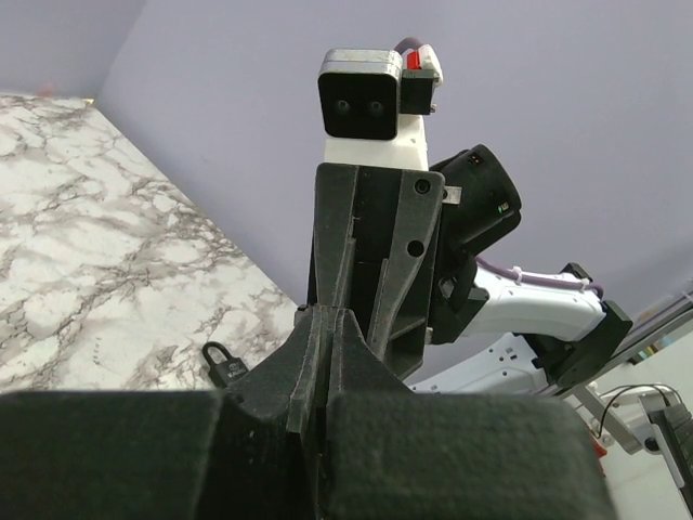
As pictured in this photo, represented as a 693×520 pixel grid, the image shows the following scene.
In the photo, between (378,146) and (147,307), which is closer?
(378,146)

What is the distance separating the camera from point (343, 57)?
0.218 metres

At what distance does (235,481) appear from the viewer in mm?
40

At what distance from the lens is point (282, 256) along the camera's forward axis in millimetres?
867

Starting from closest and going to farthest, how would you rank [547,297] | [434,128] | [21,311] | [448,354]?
[547,297] → [21,311] → [434,128] → [448,354]

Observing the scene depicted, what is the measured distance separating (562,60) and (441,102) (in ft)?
0.623

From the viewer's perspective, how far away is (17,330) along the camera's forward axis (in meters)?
0.450

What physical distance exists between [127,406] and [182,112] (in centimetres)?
91.2

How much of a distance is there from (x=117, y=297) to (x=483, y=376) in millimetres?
490

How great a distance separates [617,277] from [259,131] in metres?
0.694

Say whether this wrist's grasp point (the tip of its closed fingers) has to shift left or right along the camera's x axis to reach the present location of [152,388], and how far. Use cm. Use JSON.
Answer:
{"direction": "left", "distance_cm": 23.6}

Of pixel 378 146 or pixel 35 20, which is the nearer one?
pixel 378 146

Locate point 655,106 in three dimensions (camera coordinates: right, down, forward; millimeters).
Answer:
(460, -239, 632)

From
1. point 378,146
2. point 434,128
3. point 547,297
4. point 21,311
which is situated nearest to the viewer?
point 378,146

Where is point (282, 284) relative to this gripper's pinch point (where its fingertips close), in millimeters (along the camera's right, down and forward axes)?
(-135, 21, 736)

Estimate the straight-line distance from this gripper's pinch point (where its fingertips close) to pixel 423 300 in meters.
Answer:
0.082

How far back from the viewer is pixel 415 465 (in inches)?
1.20

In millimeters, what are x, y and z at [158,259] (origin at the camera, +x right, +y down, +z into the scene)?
(-304, -9, 671)

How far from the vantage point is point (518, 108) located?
26.89 inches

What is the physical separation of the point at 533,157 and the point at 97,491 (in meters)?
0.767

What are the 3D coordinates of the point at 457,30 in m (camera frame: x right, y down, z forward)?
(0.171, -0.374, 0.672)

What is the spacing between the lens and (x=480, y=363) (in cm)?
53.9

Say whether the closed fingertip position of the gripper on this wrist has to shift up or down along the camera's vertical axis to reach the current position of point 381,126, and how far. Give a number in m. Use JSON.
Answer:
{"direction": "up", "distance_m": 0.095}

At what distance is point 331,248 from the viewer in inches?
7.95

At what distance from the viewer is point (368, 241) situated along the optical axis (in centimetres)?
22.7

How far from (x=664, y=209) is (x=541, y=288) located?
16.07 inches
